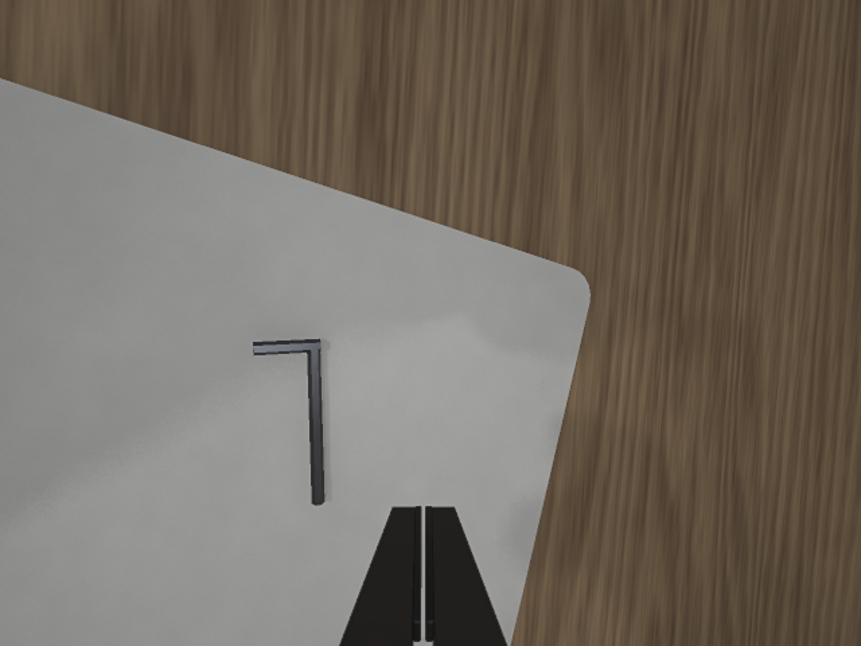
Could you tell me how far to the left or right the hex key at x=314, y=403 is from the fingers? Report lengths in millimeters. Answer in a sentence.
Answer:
The arm's lateral step to align the jaws with the hex key at x=314, y=403 is 46 mm left.
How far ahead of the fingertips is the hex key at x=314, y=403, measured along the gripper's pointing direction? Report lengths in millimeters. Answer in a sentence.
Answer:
The approach-axis offset between the TCP and the hex key at x=314, y=403 is 85 mm.
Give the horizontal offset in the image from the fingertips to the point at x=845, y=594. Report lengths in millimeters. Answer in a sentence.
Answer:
The lateral move that lines the hand up with the point at x=845, y=594 is 303 mm right.
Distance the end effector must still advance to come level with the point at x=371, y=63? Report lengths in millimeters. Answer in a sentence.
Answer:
The gripper's remaining advance to be level with the point at x=371, y=63 is 168 mm.
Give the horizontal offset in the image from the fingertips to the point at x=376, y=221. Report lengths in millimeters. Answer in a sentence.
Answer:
To line the gripper up with the point at x=376, y=221, it needs to move 21 mm left.
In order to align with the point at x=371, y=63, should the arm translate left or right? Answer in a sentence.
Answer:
To grasp the point at x=371, y=63, the jaws have to slide left.
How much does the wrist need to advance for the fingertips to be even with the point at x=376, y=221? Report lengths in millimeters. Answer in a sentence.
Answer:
The forward offset of the point at x=376, y=221 from the gripper's fingertips along the gripper's axis is 134 mm.
